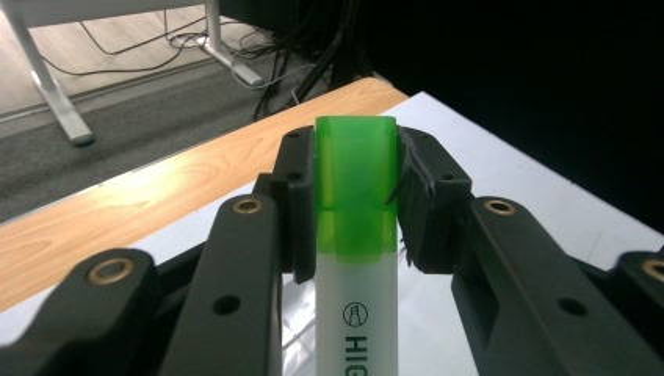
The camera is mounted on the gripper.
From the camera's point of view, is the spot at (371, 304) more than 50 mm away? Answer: Yes.
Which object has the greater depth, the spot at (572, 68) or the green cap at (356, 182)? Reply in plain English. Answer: That's the spot at (572, 68).
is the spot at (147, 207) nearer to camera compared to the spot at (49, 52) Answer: Yes.
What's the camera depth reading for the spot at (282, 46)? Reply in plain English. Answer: Estimated at 1805 mm.
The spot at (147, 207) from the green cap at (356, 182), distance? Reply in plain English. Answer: My estimate is 308 mm.
